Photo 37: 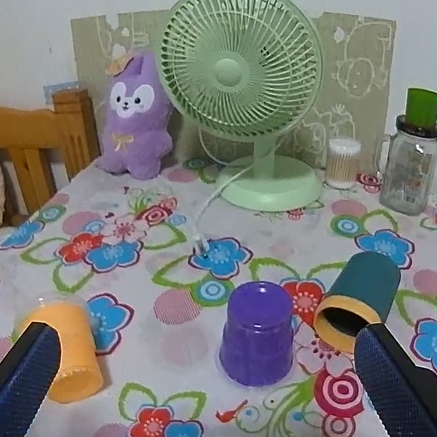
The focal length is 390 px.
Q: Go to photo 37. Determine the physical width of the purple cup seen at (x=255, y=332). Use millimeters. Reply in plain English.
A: About 58 mm, judging by the image.
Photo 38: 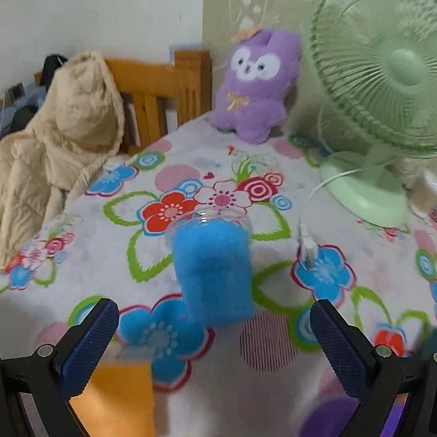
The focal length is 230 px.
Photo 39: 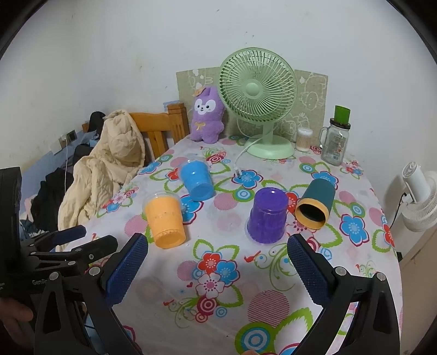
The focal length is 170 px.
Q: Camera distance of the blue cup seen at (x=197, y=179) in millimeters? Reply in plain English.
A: Depth: 342 mm.
